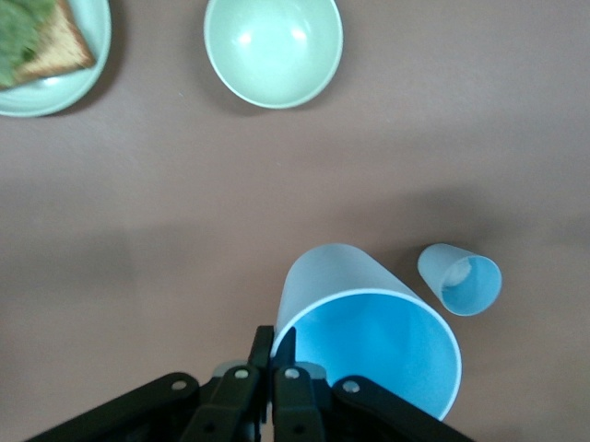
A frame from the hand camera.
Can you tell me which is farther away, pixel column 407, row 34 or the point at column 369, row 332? pixel column 407, row 34
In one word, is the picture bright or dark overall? Bright
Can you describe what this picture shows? A black gripper is at the rim of a large light blue cup on a greyish-brown surface, with a smaller blue cup, an empty mint green bowl and a plate of bread topped with something green nearby.
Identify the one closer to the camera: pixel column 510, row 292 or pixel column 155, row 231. pixel column 155, row 231
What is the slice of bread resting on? A pale green plate
